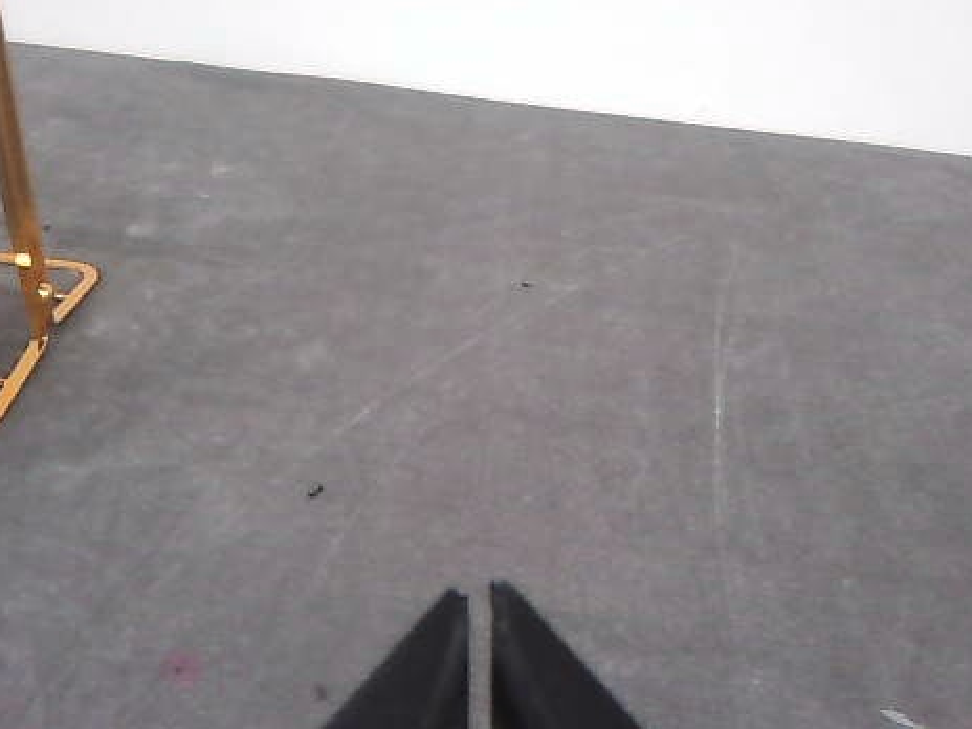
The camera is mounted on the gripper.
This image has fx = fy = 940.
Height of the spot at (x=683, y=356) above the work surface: 0.0 centimetres
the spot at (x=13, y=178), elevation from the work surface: 6.8 centimetres
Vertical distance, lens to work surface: 20.5 centimetres
